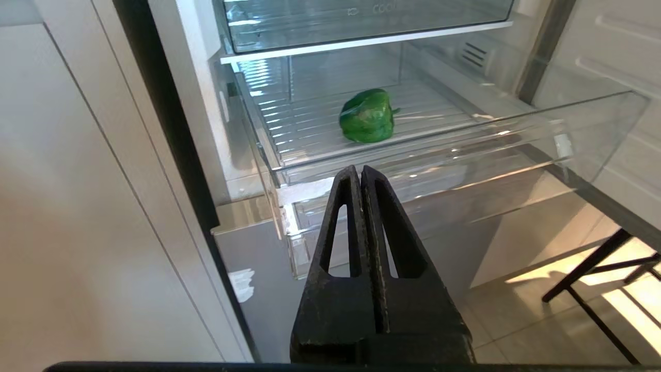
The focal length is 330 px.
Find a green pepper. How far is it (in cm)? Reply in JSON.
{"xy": [365, 115], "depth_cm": 50.1}
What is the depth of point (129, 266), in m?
0.551
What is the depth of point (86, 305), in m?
0.567
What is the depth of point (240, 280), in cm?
54.6
